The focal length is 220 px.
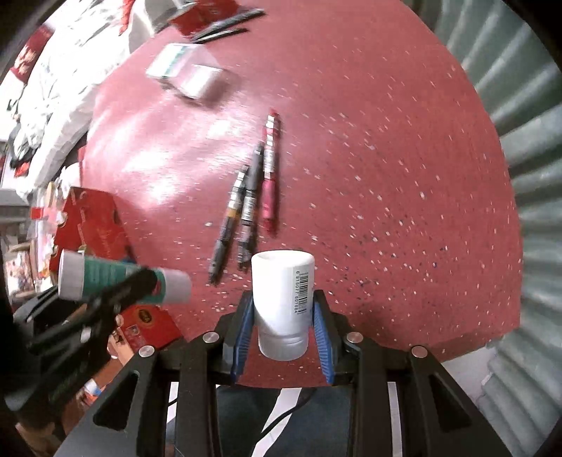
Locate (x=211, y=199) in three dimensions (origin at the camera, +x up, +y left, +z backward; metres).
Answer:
(0.054, 0.094, -0.271)

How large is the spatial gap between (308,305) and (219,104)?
0.299 m

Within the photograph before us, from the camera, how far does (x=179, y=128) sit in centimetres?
28.2

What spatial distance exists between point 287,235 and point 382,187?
0.124 m

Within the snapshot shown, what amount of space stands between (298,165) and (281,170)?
2.1 cm

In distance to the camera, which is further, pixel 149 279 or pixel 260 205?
pixel 260 205

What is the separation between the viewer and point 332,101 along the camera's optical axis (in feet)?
0.752

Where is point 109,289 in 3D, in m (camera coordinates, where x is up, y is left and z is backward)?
(-0.032, 0.114, -0.106)

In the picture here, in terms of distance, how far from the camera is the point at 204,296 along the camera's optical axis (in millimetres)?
282

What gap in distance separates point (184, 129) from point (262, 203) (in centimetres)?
18.2

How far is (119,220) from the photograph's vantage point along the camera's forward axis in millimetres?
314

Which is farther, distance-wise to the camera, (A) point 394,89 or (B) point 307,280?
(A) point 394,89

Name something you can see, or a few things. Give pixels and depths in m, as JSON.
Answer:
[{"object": "white bottle", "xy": [284, 291], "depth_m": 0.114}, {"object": "teal-labelled tube", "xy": [123, 280], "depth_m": 0.120}]

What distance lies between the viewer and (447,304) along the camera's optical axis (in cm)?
20.8

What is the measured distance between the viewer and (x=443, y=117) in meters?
0.194

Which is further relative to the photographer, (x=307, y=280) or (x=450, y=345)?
(x=450, y=345)

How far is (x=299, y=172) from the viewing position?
0.244 metres

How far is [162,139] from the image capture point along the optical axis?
29.1 cm
